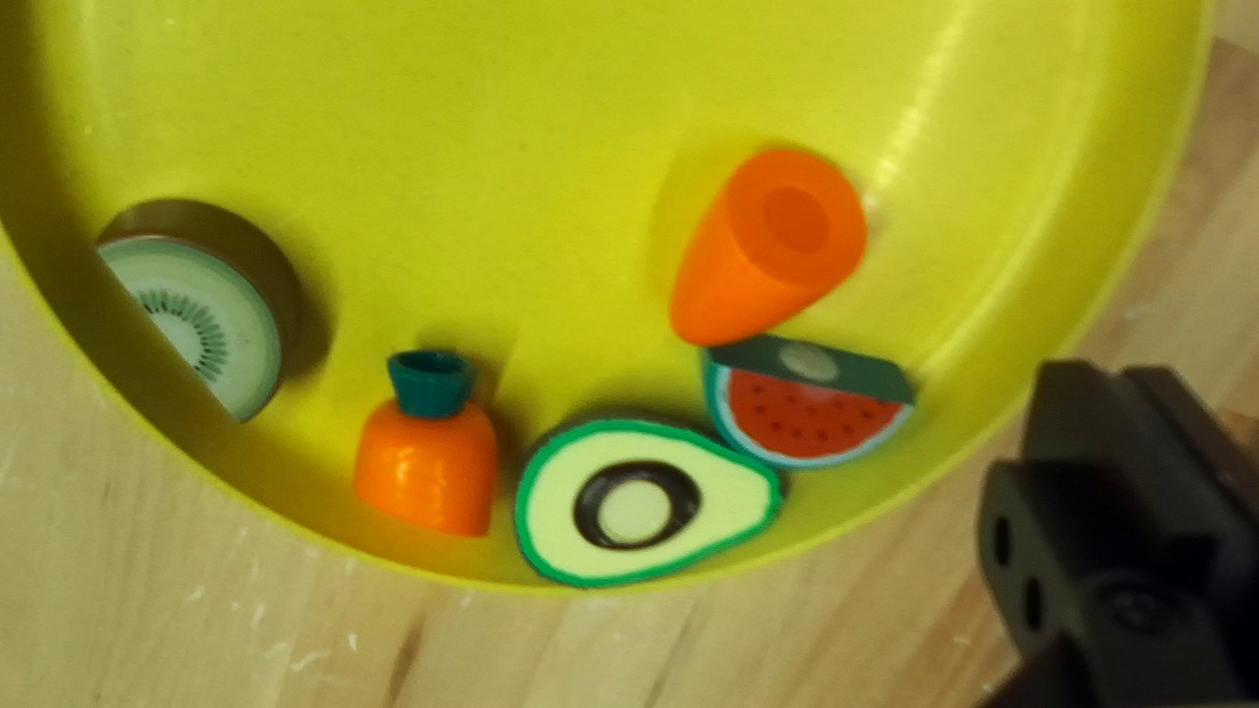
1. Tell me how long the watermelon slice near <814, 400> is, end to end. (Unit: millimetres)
48 mm
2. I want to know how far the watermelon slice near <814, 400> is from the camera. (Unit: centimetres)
29 cm
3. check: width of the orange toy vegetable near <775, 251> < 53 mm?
Yes
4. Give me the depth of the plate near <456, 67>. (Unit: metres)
0.26 m
